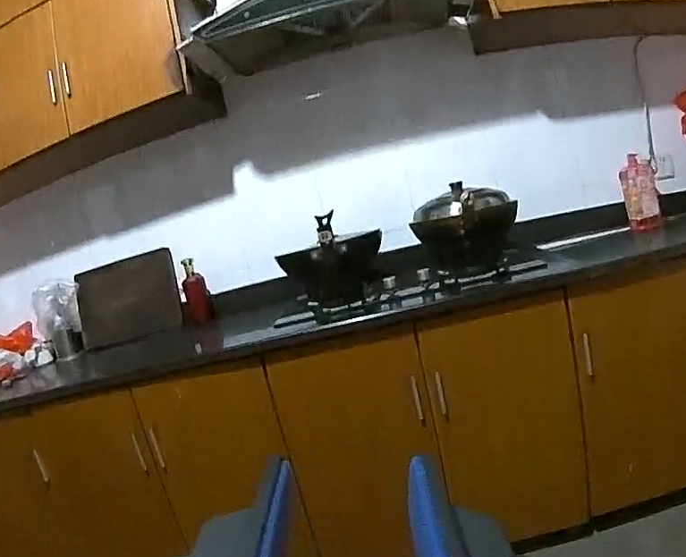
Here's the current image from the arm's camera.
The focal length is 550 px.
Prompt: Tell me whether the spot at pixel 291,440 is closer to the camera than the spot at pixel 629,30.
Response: Yes

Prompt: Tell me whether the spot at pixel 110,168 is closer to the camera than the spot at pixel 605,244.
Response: No

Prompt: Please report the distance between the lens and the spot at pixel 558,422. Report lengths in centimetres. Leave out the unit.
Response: 129

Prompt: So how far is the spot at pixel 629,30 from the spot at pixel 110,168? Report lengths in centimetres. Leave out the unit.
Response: 197

